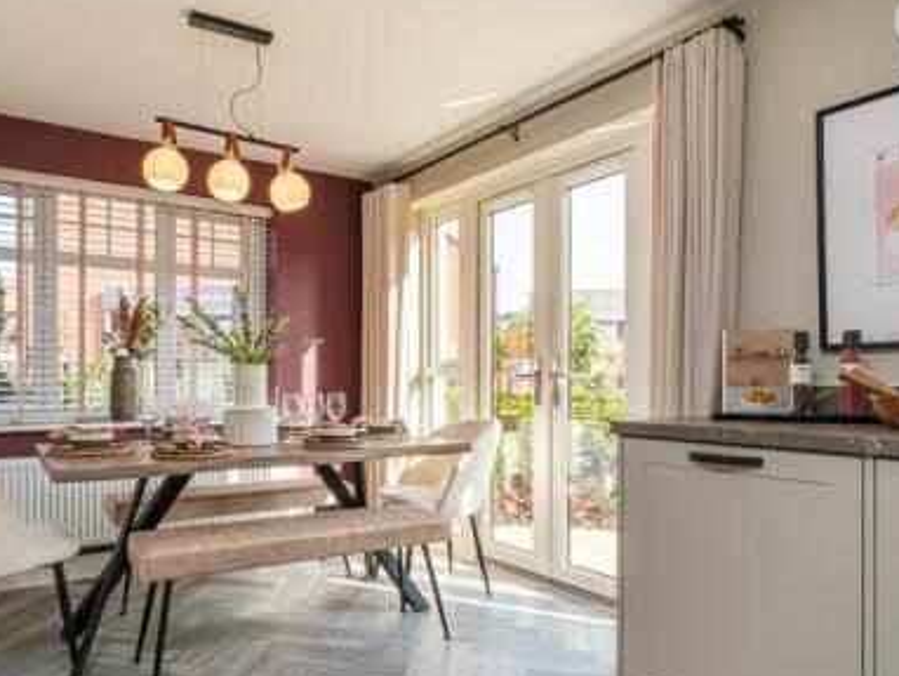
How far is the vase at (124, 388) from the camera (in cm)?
296.9
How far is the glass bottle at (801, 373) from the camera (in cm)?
206.7
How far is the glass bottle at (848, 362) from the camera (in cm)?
197.6
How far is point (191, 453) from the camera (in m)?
2.345
